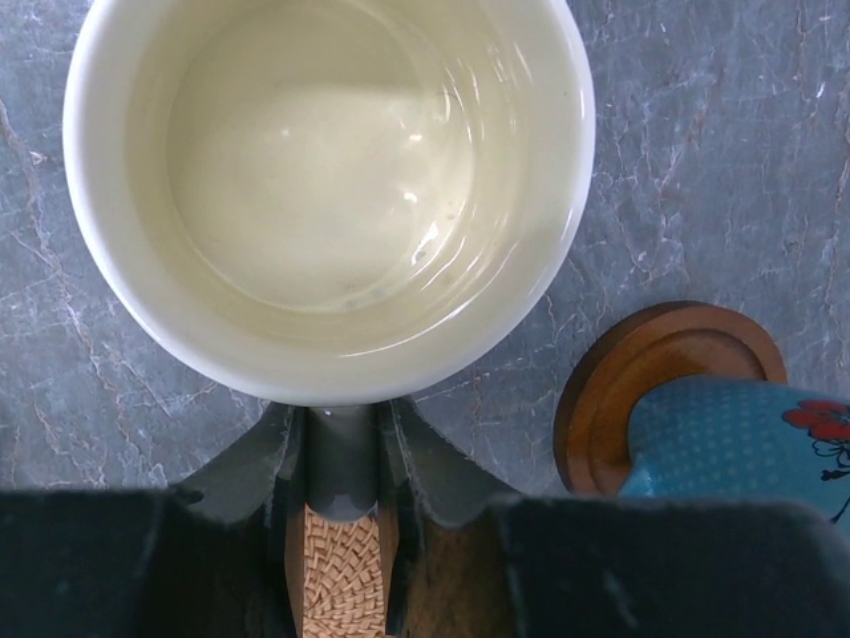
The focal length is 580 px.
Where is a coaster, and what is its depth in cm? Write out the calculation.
Position in the image: (684, 338)
Endpoints: (554, 450), (751, 320)
Apparent size = √((751 - 554)² + (450 - 320)²) = 236 px
Real size ≈ 10.0 cm
Depth = focal length × real size / apparent size = 580 × 10.0 / 236 = 24.6 cm
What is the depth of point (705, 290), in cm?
24.7
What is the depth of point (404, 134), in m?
0.13
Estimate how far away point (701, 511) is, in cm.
3.3
